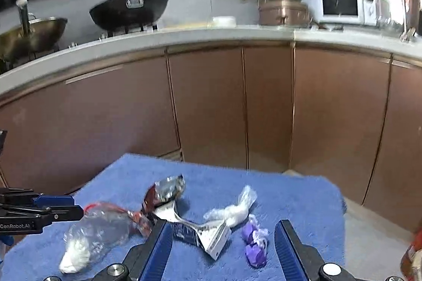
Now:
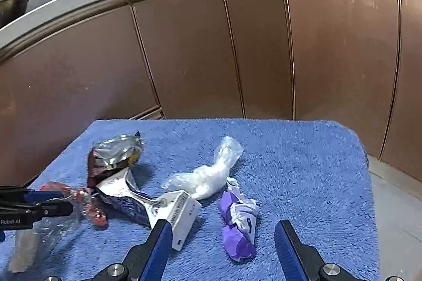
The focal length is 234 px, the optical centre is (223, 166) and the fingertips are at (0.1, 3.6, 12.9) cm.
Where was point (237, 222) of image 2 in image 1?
[257, 242]
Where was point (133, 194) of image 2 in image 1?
[182, 221]
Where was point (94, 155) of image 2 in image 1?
[155, 190]
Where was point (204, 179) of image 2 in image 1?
[232, 214]
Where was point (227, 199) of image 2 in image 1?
[249, 228]
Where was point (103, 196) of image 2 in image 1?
[157, 219]
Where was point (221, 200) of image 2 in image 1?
[245, 228]
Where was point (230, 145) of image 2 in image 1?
[249, 192]
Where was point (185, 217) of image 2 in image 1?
[223, 238]
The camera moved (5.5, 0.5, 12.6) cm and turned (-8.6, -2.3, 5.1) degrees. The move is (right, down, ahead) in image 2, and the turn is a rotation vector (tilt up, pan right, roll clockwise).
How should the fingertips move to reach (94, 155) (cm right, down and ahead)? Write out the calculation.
Same point in image 1: (155, 190)
Lens distortion: too large to triangulate
Depth ~ 24.7 cm
Right of the camera ~ -15.4 cm
Down from the camera ~ -1.3 cm
From the fingertips = (right, down, depth) - fingertips = (-15.4, -1.3, 24.7) - (0.1, 3.6, 12.9) = (-15.5, -4.9, 11.8) cm
Between the fingers? no
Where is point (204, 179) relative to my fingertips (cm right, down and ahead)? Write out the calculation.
Same point in image 1: (232, 214)
Lens distortion: small
Without the rotation = (232, 214) rotated by (8.6, 2.3, -5.1) degrees = (244, 177)
Disparity in x = 244 - 204 = 40 px
Pixels from centre = 244 - 223 = 21 px
Depth = (focal length * move right - pixels from centre * move ahead) / disparity = (234 * 5.5 - 21 * 12.6) / 40 = (1287 - 264.6) / 40 = 1022.4 / 40 = 25.6 cm
Right of the camera = (x - centre x) * depth / focal length = (204 - 223) * 25.6 / 234 = -2.1 cm
Down from the camera = (y - centre y) * depth / focal length = (179 - 166) * 25.6 / 234 = 1.4 cm
From the fingertips = (right, down, depth) - fingertips = (-2.1, 1.4, 25.6) - (0.1, 3.6, 12.9) = (-2.2, -2.2, 12.7) cm
Between the fingers? no
